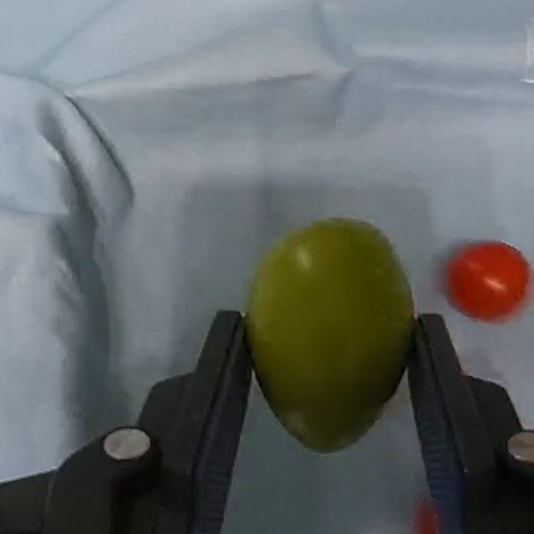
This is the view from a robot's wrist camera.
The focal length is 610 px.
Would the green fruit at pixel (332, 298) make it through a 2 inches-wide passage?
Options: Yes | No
Yes
